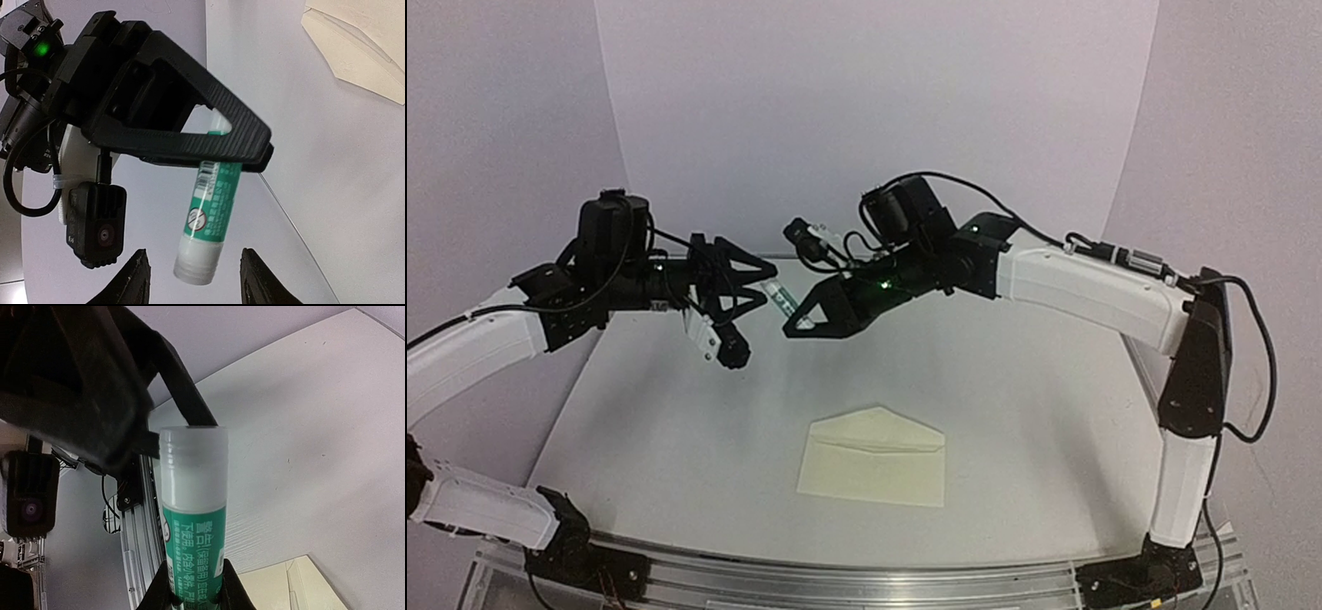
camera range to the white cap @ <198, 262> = 8.4 centimeters.
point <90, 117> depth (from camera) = 10.4 centimeters.
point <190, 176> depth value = 73.8 centimeters.
